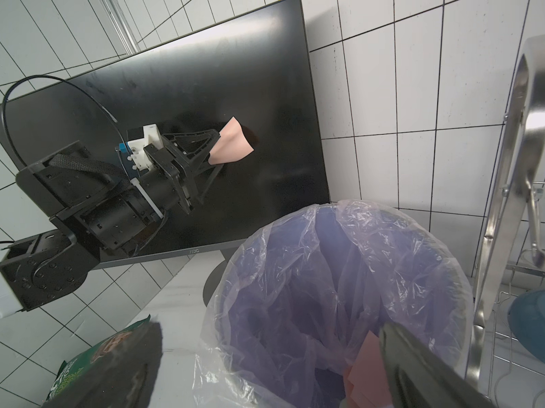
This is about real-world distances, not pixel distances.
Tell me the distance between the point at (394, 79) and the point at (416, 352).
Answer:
approx. 41.4 cm
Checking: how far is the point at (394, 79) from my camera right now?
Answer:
approx. 37.7 cm
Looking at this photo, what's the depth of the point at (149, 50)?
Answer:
approx. 36.1 cm
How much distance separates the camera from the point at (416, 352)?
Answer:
approx. 7.4 cm
